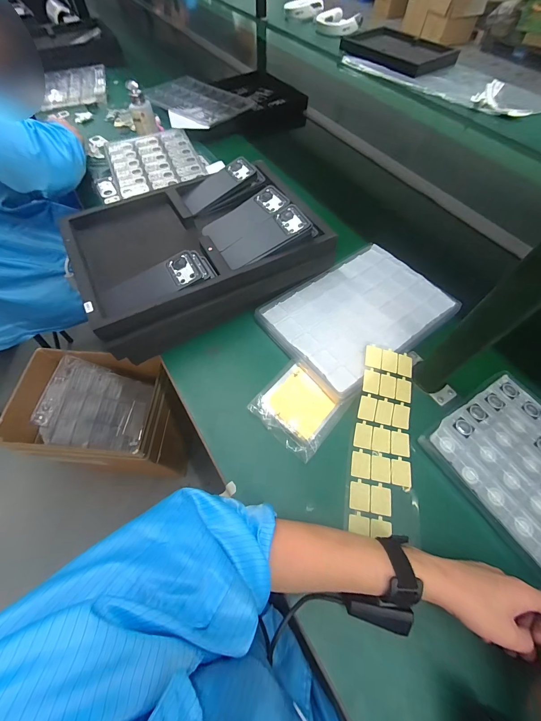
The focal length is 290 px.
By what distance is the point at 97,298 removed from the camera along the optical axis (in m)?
0.44

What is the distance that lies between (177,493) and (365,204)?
1.16m

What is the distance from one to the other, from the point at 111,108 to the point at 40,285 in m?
0.67

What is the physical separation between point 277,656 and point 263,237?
0.58m

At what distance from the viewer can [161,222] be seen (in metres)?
0.57

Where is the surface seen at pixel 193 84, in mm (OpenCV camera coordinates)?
(-271, -970, 1006)

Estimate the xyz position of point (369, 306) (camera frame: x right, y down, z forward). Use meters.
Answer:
(0.183, -0.100, 0.529)

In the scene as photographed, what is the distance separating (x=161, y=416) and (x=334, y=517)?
623 millimetres

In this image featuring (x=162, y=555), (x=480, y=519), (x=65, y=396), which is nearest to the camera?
(x=162, y=555)

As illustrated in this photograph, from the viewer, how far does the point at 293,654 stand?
13.70 inches

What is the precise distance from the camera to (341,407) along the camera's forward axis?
440mm

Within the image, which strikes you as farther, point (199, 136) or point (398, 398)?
point (199, 136)

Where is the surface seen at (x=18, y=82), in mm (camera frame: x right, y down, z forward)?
(-581, -640, 660)

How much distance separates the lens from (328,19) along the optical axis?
147.4 centimetres

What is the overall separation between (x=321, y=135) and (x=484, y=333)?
105.4 centimetres

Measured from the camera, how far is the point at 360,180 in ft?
3.45

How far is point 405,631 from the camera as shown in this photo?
1.018 feet

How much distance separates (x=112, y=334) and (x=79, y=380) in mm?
536

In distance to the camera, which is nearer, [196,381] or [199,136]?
[196,381]

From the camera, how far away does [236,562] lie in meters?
0.27

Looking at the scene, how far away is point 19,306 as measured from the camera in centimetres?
87.5

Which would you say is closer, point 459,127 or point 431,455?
point 431,455

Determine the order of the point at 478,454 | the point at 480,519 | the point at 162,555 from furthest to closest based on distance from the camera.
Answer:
the point at 478,454
the point at 480,519
the point at 162,555
